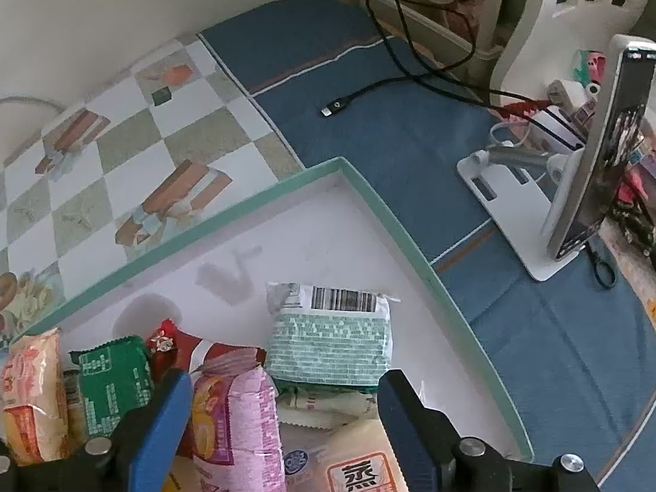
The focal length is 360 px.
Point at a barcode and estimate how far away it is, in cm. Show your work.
Pixel: (342, 301)
Edge pixels: (312, 297), (375, 303)
Span in pixels = sqrt((375 - 312)^2 + (303 - 297)^2) = 63 px
Real span: about 3.2 cm
Distance = focal length * real span / span in pixels = 360 * 3.2 / 63 = 18.3 cm
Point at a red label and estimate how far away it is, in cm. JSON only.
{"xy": [361, 483], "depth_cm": 14.6}
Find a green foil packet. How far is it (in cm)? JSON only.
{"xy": [116, 382], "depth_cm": 18.4}
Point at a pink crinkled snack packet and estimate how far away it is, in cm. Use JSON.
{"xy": [246, 453], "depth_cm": 14.1}
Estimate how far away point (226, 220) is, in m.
0.243
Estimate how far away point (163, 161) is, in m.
0.297
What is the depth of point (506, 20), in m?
0.255
